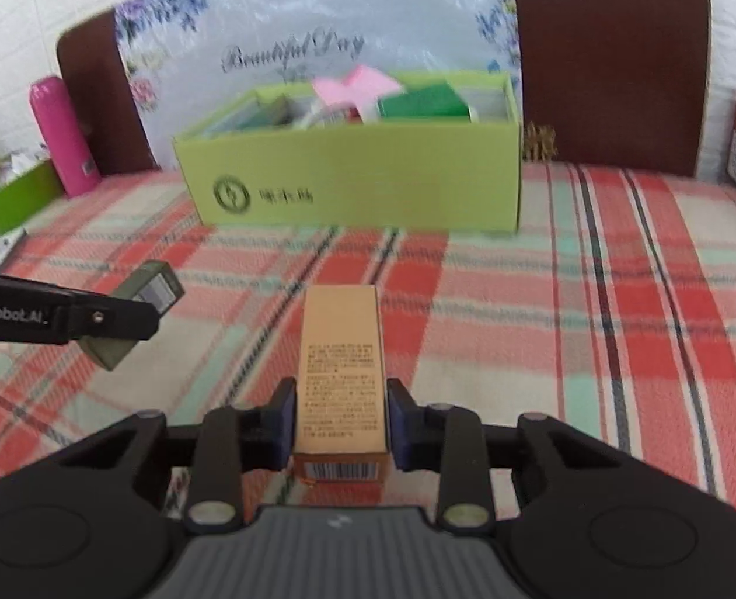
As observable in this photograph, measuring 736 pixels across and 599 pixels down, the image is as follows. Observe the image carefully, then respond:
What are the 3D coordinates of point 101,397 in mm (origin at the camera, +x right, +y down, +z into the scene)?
(-168, 64, 234)

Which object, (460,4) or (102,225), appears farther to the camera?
(102,225)

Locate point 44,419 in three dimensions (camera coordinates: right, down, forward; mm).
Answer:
(-210, 82, 219)

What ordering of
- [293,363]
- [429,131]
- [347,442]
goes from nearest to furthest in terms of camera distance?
[347,442], [293,363], [429,131]

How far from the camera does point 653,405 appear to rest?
0.618 ft

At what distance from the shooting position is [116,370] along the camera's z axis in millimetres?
251

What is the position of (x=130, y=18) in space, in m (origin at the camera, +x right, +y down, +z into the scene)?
(-0.302, -0.363, 0.411)

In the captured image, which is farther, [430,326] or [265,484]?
[430,326]

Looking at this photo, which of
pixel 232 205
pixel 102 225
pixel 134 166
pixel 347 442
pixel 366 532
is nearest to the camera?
pixel 366 532

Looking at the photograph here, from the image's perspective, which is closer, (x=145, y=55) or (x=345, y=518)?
(x=345, y=518)

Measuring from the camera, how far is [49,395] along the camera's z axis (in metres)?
0.236

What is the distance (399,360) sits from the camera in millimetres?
238

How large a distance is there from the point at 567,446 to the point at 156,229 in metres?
0.413

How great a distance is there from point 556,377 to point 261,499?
6.34 inches

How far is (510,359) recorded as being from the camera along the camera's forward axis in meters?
0.230

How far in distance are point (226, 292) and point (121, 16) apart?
44.2cm

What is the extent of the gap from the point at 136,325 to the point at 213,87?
417 mm

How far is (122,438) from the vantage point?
0.077 metres

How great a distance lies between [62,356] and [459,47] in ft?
1.460

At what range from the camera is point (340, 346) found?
0.143 m

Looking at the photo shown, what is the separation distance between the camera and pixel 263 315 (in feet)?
0.911

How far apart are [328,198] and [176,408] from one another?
0.192m

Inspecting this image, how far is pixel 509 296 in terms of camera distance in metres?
0.268
